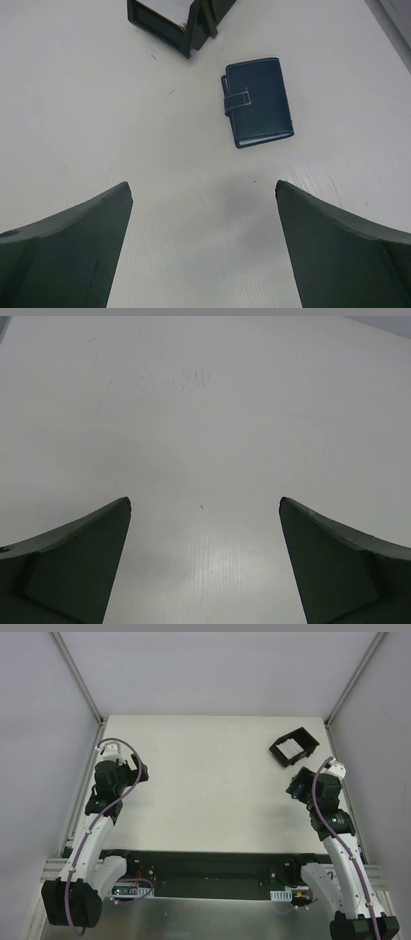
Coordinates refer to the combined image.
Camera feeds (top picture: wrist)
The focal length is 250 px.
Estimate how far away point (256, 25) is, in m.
0.378
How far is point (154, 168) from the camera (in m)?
0.370
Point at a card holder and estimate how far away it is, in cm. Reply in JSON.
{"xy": [259, 101], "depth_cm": 31.9}
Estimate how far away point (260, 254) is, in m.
0.319
